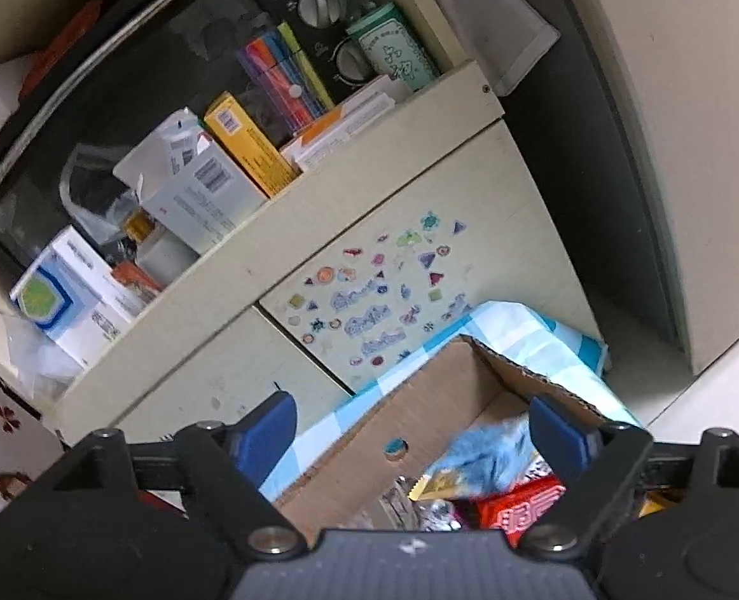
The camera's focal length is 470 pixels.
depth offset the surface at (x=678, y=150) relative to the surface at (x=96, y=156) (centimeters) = -9
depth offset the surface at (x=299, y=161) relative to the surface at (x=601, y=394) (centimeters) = 6
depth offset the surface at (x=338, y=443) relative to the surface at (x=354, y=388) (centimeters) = -15
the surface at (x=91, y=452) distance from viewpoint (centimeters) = 8
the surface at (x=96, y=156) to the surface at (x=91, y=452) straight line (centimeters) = 42
